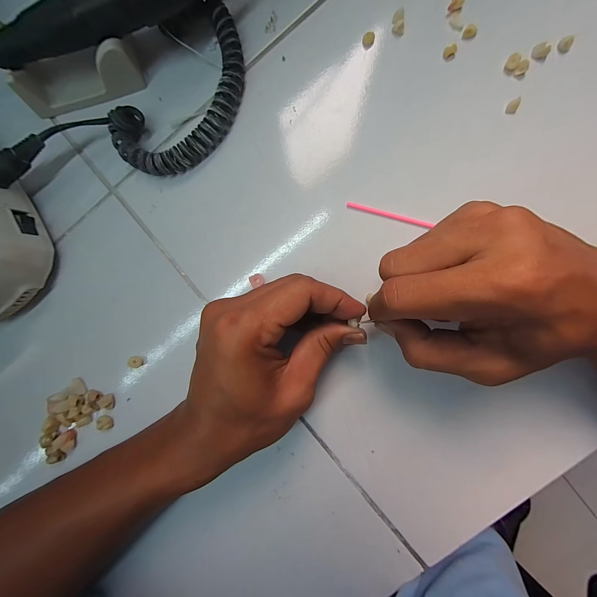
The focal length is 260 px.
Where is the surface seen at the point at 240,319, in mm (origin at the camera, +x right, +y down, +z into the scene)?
(-30, 11, 136)

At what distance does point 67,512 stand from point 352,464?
196 millimetres

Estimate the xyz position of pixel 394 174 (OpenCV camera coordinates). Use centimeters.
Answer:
(14.3, -18.5, 39.0)

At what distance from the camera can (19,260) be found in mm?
185

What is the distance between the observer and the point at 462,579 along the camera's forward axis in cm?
23.7

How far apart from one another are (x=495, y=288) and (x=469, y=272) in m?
0.01

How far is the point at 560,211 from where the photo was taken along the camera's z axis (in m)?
0.29

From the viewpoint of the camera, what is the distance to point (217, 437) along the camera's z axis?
0.15 metres

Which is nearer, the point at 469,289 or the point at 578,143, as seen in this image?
the point at 469,289

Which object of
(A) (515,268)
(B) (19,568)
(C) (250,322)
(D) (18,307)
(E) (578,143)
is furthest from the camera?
(E) (578,143)

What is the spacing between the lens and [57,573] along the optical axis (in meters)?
0.16

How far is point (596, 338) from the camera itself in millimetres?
122

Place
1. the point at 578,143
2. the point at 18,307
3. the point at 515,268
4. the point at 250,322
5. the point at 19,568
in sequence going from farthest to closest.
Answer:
the point at 578,143 → the point at 18,307 → the point at 19,568 → the point at 250,322 → the point at 515,268

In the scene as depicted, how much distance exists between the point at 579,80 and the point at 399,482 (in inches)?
15.50

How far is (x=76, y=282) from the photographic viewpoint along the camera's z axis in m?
0.24

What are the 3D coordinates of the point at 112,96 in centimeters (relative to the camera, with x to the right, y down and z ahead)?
(-14.4, -15.7, 20.4)

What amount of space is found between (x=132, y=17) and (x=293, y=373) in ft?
0.82

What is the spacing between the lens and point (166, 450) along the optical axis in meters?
0.16

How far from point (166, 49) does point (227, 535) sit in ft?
1.35

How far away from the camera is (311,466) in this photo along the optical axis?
21.6 centimetres

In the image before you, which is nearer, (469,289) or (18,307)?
(469,289)

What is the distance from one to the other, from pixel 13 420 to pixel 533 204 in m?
0.63
